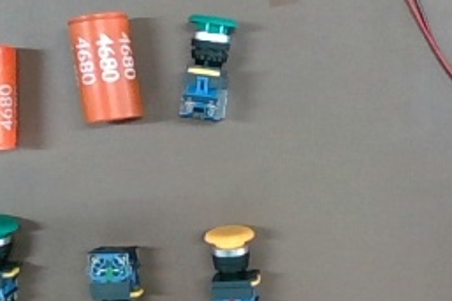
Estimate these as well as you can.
width (the orange cylinder at pixel (109, 97))	0.043 m
the orange cylinder at pixel (109, 97) longest dimension	0.080 m
the orange cylinder at pixel (109, 97) distance to camera	0.514 m
